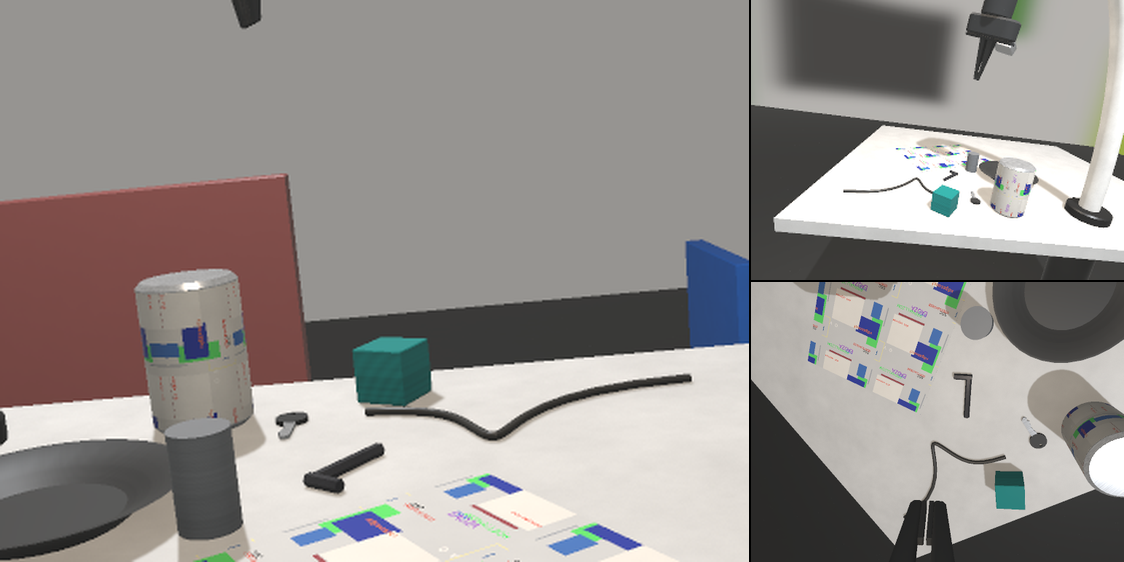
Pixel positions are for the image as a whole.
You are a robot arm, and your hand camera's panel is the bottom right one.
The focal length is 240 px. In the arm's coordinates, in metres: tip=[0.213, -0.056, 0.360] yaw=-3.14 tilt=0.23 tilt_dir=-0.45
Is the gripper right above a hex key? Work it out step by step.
Hex key: pixel (967, 391)
Where the gripper would land: (979, 381)
Error right in the picture ≈ -0.015 m
Error up in the picture ≈ -0.014 m
Picture right, in the arm's axes = (cos(yaw), sin(yaw)) = (cos(-3.14), sin(-3.14)) = (-1.000, -0.002)
Picture up, in the arm's axes = (-sin(yaw), cos(yaw)) = (0.002, -1.000)
Move = error right * picture right + error up * picture up = -0.015 * (-1.000, -0.002) + (-0.014) * (0.002, -1.000) = (0.015, 0.014) m
New position = tip + move = (0.213, -0.056) + (0.015, 0.014) = (0.228, -0.042) m
Length of the move = sqrt(0.015^2 + 0.014^2) = 0.021 m
Lined up (within 0.02 m)? 0.021 >= 0.02, so no
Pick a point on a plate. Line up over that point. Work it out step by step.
Plate: pixel (1060, 318)
Where the gripper would land: (979, 381)
Error right in the picture ≈ 0.092 m
Error up in the picture ≈ 0.086 m
Picture right, in the arm's axes = (cos(yaw), sin(yaw)) = (cos(-3.14), sin(-3.14)) = (-1.000, -0.002)
Picture up, in the arm's axes = (-sin(yaw), cos(yaw)) = (0.002, -1.000)
Move = error right * picture right + error up * picture up = 0.092 * (-1.000, -0.002) + 0.086 * (0.002, -1.000) = (-0.092, -0.086) m
New position = tip + move = (0.213, -0.056) + (-0.092, -0.086) = (0.121, -0.142) m
Length of the move = sqrt((-0.092)^2 + (-0.086)^2) = 0.126 m
Lined up before the move (within 0.02 m)? 0.126 >= 0.02, so no
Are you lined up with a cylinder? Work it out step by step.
Cylinder: pixel (977, 323)
Where the gripper would land: (979, 381)
Error right in the picture ≈ -0.004 m
Error up in the picture ≈ 0.077 m
Picture right, in the arm's axes = (cos(yaw), sin(yaw)) = (cos(-3.14), sin(-3.14)) = (-1.000, -0.002)
Picture up, in the arm's axes = (-sin(yaw), cos(yaw)) = (0.002, -1.000)
Move = error right * picture right + error up * picture up = -0.004 * (-1.000, -0.002) + 0.077 * (0.002, -1.000) = (0.004, -0.077) m
New position = tip + move = (0.213, -0.056) + (0.004, -0.077) = (0.217, -0.133) m
Length of the move = sqrt(0.004^2 + (-0.077)^2) = 0.077 m
Lined up (within 0.02 m)? 0.077 >= 0.02, so no
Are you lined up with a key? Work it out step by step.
Key: pixel (1035, 436)
Where the gripper would land: (979, 381)
Error right in the picture ≈ 0.088 m
Error up in the picture ≈ -0.073 m
Picture right, in the arm's axes = (cos(yaw), sin(yaw)) = (cos(-3.14), sin(-3.14)) = (-1.000, -0.002)
Picture up, in the arm's axes = (-sin(yaw), cos(yaw)) = (0.002, -1.000)
Move = error right * picture right + error up * picture up = 0.088 * (-1.000, -0.002) + (-0.073) * (0.002, -1.000) = (-0.088, 0.073) m
New position = tip + move = (0.213, -0.056) + (-0.088, 0.073) = (0.125, 0.017) m
Length of the move = sqrt((-0.088)^2 + 0.073^2) = 0.114 m
Lined up (within 0.02 m)? 0.114 >= 0.02, so no
